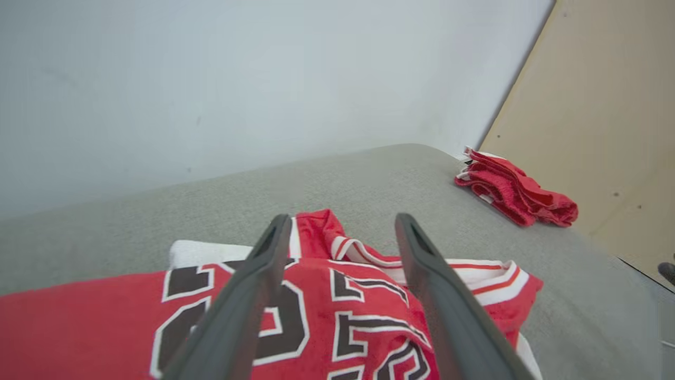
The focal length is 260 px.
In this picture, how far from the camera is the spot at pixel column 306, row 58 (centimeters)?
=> 51.5
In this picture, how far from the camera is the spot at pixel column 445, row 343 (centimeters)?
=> 6.2
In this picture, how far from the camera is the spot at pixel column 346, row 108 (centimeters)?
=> 64.9
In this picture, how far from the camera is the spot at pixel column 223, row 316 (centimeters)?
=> 6.2
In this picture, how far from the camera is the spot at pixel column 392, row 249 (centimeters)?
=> 25.8
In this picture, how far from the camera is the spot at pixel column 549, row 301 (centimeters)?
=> 25.4
